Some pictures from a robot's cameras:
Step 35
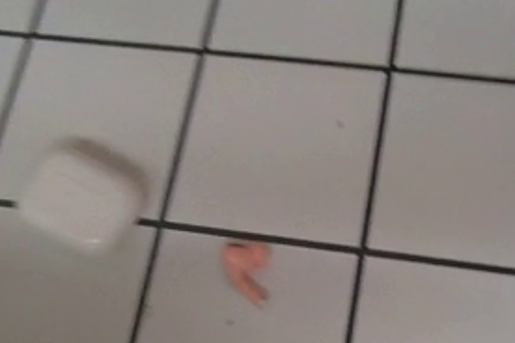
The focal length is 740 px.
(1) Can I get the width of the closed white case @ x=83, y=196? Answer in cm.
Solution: It's about 5.7 cm across.
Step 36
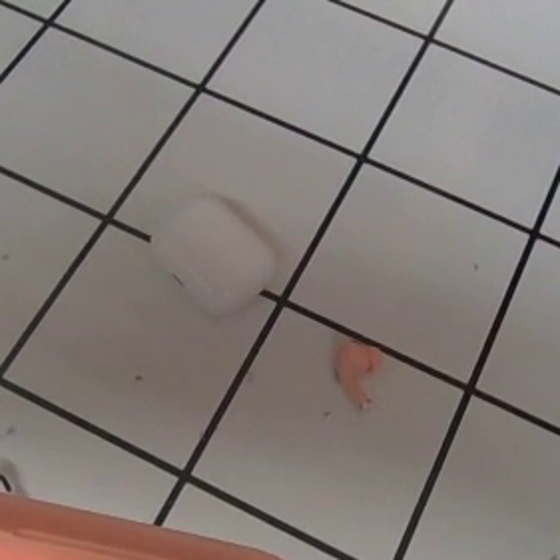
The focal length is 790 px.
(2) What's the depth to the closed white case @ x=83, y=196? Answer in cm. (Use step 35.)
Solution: Roughly 35.6 cm.
